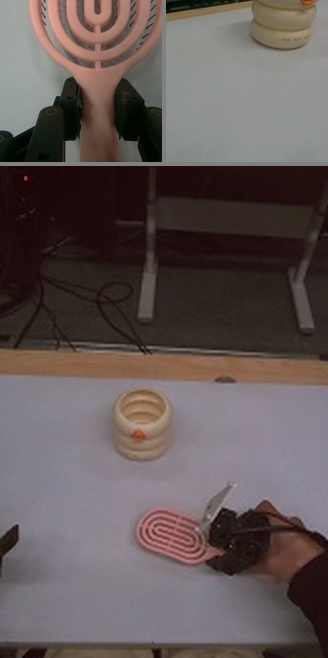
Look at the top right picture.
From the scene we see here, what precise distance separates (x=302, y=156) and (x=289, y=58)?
0.165m

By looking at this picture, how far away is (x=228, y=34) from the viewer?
377 mm

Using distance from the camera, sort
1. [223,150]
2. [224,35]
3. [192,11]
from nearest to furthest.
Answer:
[223,150]
[224,35]
[192,11]

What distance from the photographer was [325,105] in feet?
0.808

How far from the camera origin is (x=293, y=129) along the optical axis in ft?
0.706

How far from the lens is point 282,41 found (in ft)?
1.074

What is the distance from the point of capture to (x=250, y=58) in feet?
1.034

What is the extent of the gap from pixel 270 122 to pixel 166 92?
0.409ft

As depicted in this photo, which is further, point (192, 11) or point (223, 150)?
point (192, 11)

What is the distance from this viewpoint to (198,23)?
1.335 feet

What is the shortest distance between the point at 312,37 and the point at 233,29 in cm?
14.4

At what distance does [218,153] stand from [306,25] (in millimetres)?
233

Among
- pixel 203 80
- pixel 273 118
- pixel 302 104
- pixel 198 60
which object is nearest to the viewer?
pixel 273 118

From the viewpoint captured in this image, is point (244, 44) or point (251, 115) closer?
point (251, 115)

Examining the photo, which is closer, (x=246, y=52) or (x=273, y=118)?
(x=273, y=118)

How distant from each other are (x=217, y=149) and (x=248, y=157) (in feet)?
0.094

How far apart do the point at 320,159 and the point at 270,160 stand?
44 mm

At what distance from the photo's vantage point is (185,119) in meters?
0.214

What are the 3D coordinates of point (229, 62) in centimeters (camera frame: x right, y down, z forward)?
(-2.5, -2.7, 30.5)

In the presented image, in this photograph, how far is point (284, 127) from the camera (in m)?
0.216

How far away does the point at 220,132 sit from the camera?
205 mm

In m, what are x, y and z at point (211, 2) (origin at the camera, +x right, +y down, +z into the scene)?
(-0.314, -0.688, 1.823)

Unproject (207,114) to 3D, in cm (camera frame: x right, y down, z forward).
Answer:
(-4.2, 3.5, 22.1)
